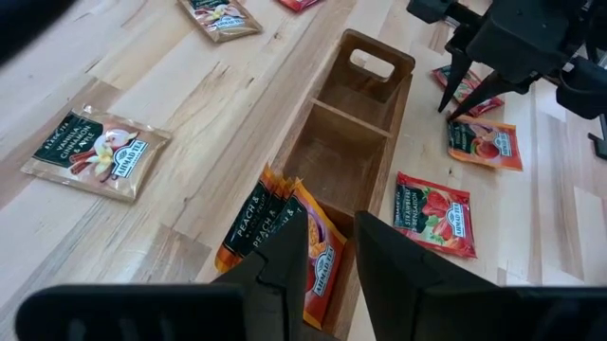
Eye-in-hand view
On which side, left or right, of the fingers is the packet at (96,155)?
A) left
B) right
A
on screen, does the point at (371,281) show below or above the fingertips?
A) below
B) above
A
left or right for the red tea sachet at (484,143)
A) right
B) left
A
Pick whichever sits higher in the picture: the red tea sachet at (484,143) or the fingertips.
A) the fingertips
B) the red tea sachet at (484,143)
B
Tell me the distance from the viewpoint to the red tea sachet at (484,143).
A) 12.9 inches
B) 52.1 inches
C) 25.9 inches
A
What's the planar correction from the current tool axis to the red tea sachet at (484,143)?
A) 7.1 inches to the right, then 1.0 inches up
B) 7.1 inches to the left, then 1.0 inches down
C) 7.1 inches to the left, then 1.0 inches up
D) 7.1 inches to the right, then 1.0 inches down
D
